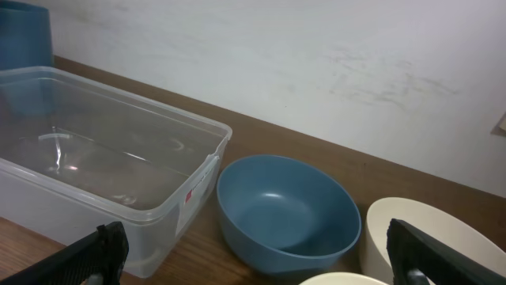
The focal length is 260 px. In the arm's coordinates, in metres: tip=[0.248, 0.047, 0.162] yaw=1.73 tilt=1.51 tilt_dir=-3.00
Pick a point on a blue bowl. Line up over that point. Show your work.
Blue bowl: at (290, 222)
Going straight down, the gripper lands: below the picture
Offset right in the picture: about 0.091 m
Offset up in the picture: about 0.190 m
Picture right, in the arm's axes = (cos(yaw), sin(yaw)) = (cos(1.73), sin(1.73)) = (-0.159, 0.987)
Picture up, in the arm's axes = (-sin(yaw), cos(yaw)) = (-0.987, -0.159)
Move = offset right * picture right + offset up * picture up = 0.091 * (-0.159, 0.987) + 0.190 * (-0.987, -0.159) = (-0.202, 0.060) m
Goal = tip + move = (0.248, 0.047) + (-0.202, 0.060) = (0.046, 0.107) m
Distance to move = sqrt((-0.202)^2 + 0.060^2) = 0.211 m
Lined up already (within 0.02 m)? 0.211 >= 0.02, so no
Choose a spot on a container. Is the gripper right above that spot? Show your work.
Container: at (111, 155)
Going straight down, the gripper lands: below the picture
Offset right in the picture: about -0.184 m
Offset up in the picture: about 0.269 m
Picture right, in the arm's axes = (cos(yaw), sin(yaw)) = (cos(1.73), sin(1.73)) = (-0.159, 0.987)
Picture up, in the arm's axes = (-sin(yaw), cos(yaw)) = (-0.987, -0.159)
Move = offset right * picture right + offset up * picture up = -0.184 * (-0.159, 0.987) + 0.269 * (-0.987, -0.159) = (-0.236, -0.224) m
Goal = tip + move = (0.248, 0.047) + (-0.236, -0.224) = (0.012, -0.177) m
Distance to move = sqrt((-0.236)^2 + (-0.224)^2) = 0.325 m
Lined up (within 0.02 m)? 0.325 >= 0.02, so no
